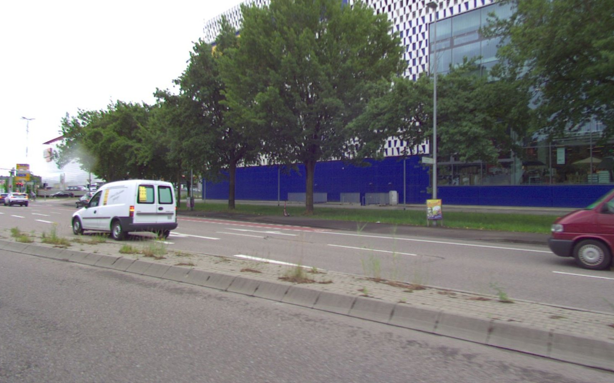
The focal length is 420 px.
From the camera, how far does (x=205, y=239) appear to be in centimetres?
1348

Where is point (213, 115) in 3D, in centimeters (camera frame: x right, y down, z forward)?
(-871, -690, 3899)

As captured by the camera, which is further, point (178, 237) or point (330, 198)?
point (330, 198)

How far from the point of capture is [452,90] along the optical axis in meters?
22.0

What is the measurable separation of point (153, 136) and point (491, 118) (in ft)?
115

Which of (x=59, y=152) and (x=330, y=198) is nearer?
(x=330, y=198)

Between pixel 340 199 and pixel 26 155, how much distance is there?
60.0 metres

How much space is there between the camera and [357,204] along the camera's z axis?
4484 centimetres

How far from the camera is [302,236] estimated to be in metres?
15.5

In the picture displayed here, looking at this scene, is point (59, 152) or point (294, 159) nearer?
point (294, 159)

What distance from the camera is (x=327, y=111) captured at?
24890mm

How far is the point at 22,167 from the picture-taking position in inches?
2846

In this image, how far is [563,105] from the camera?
1777cm

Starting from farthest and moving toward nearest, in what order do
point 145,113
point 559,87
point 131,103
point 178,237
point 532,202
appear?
point 131,103
point 145,113
point 532,202
point 559,87
point 178,237

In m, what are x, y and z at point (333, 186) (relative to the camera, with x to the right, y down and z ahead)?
(2.98, -0.51, 47.43)

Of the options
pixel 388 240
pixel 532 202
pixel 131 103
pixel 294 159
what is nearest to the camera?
pixel 388 240

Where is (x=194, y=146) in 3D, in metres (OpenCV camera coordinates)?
(-9.60, -3.74, 35.63)

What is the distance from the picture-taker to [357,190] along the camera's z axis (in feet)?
147

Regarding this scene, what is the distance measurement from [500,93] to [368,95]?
26.6 ft

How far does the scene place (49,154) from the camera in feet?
186

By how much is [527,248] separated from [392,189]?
29.7 meters

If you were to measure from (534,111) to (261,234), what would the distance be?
1270 cm

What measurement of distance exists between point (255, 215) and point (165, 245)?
74.3 feet
